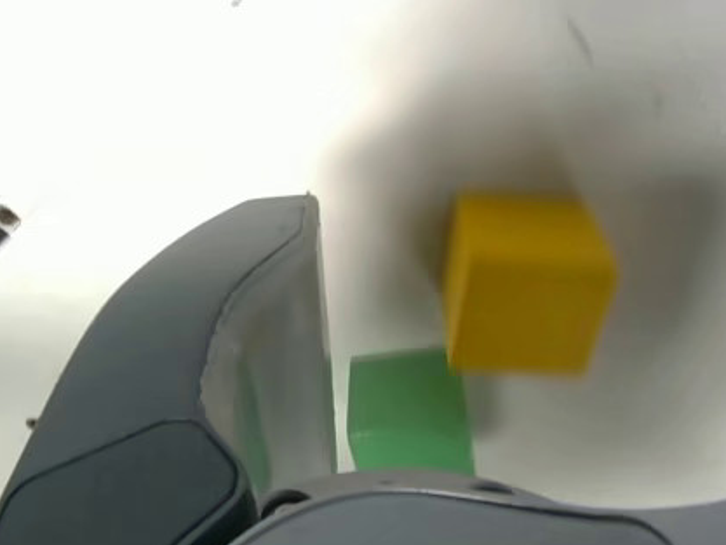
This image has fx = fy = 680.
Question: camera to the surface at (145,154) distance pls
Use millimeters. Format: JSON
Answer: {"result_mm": 211}

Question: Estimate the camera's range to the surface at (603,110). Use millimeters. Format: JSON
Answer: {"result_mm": 203}

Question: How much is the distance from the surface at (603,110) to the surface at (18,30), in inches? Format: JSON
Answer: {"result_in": 7}

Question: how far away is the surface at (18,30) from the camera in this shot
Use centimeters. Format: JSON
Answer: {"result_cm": 19}

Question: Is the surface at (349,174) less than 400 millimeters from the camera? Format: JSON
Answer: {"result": true}

